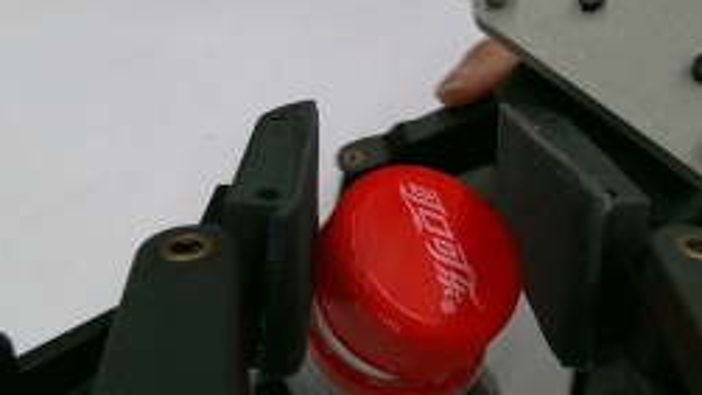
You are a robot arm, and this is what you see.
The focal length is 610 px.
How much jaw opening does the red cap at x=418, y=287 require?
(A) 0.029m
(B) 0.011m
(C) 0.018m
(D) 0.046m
A
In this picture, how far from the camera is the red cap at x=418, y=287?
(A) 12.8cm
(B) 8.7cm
B
